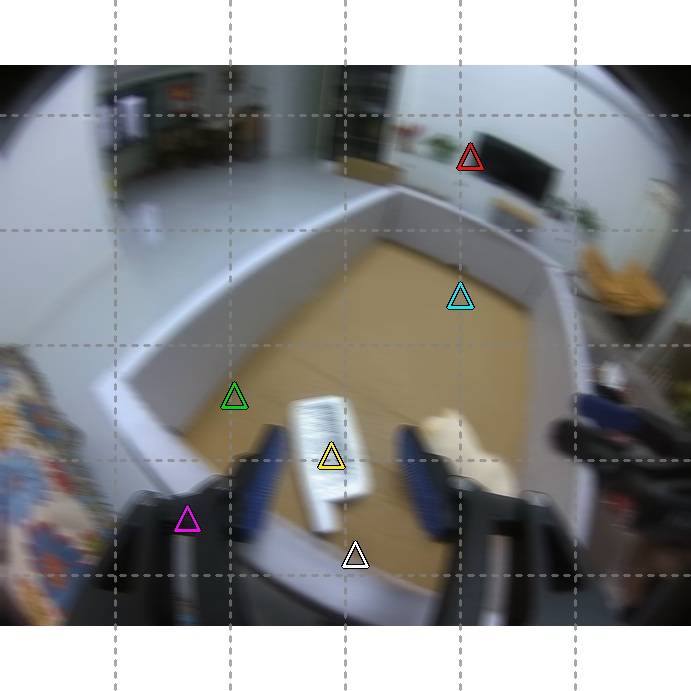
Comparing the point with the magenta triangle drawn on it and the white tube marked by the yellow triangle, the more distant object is the white tube marked by the yellow triangle.
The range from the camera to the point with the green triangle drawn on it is 24 cm.
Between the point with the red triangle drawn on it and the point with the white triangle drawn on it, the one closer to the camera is the point with the white triangle drawn on it.
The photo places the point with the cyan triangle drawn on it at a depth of 36 cm.
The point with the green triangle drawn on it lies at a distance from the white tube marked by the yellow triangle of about 11 cm.
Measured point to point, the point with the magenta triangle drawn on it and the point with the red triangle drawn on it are 323 cm apart.
